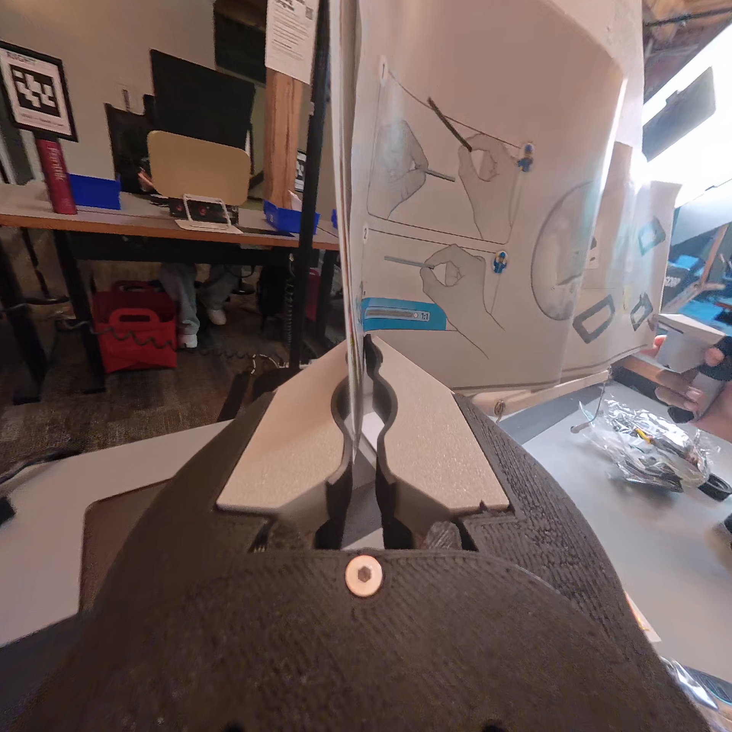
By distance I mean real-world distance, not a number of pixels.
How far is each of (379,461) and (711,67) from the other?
594 mm

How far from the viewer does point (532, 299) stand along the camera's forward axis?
0.203 meters

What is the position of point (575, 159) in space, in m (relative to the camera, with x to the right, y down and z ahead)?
(0.131, -0.130, 0.192)

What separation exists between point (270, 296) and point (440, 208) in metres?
2.070

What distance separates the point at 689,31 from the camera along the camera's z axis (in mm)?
3548

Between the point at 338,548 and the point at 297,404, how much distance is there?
0.781 ft

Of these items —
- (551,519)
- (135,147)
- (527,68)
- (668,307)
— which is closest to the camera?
(551,519)

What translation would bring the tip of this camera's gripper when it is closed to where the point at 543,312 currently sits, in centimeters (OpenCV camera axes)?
(12.3, -2.3, 5.9)

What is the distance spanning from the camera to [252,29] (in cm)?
496.0

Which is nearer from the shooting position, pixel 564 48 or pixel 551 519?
pixel 551 519

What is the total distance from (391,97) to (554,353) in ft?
0.635

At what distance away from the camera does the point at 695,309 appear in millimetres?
2358

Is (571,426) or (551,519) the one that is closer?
(551,519)

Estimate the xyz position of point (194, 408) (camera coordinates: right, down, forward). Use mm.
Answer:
(-772, 190, 1384)

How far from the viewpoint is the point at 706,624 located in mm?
278

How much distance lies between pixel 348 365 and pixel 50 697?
3.42 inches

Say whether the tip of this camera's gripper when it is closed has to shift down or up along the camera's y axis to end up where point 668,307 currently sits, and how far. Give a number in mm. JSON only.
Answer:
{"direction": "up", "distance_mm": 183}

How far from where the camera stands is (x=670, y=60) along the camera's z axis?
372.6cm

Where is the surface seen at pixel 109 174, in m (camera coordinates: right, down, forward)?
(-3.931, -2.943, 4.709)

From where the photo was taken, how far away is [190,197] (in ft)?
4.069

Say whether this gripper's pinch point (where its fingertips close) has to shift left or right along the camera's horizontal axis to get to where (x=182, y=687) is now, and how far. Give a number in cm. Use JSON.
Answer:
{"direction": "left", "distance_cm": 2.4}

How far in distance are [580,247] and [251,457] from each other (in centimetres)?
25.1

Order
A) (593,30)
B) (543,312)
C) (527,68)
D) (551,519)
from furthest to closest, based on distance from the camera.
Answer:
(593,30) → (543,312) → (527,68) → (551,519)

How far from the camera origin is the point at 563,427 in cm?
50.8

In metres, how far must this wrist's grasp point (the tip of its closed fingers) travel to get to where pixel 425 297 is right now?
0.040

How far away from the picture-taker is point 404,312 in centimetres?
15.9

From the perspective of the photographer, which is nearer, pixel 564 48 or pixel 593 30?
pixel 564 48
